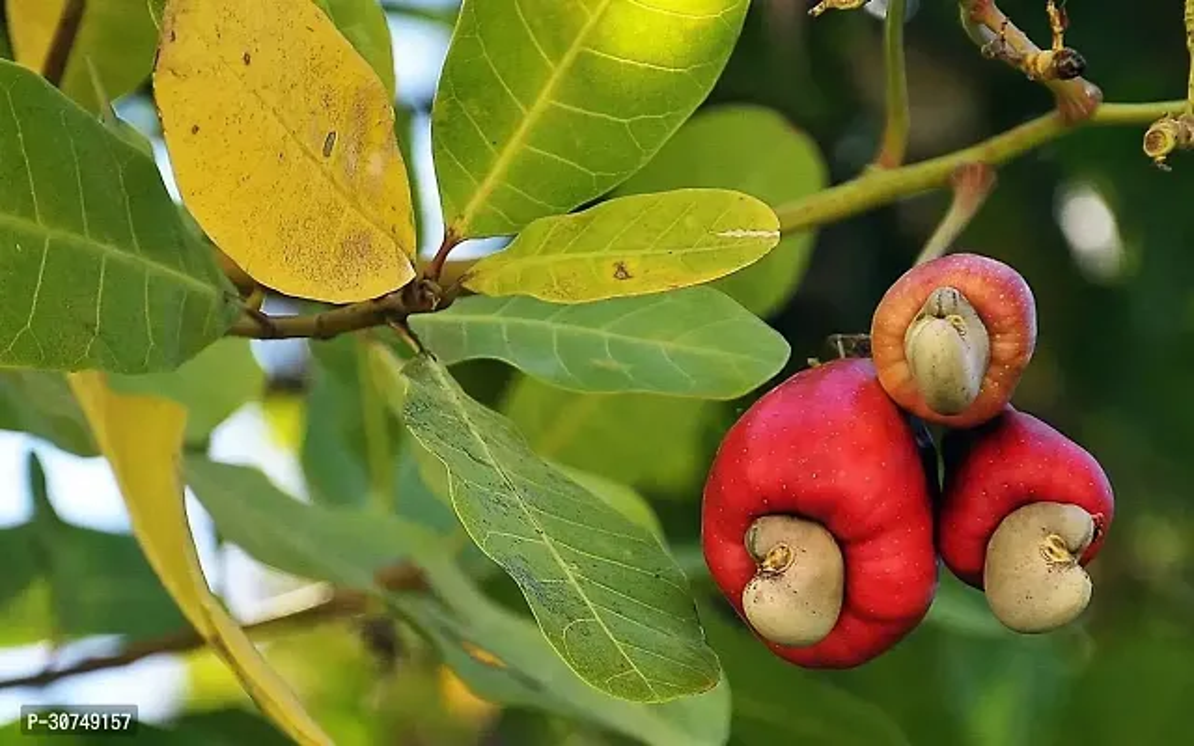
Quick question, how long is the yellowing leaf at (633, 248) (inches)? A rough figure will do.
About 3 inches.
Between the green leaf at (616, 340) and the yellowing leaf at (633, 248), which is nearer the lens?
The yellowing leaf.
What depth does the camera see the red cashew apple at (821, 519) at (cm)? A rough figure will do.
About 47 centimetres.
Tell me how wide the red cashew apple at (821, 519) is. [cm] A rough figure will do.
About 5 centimetres.
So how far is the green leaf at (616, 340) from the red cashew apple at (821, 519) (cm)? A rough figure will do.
About 14 centimetres.
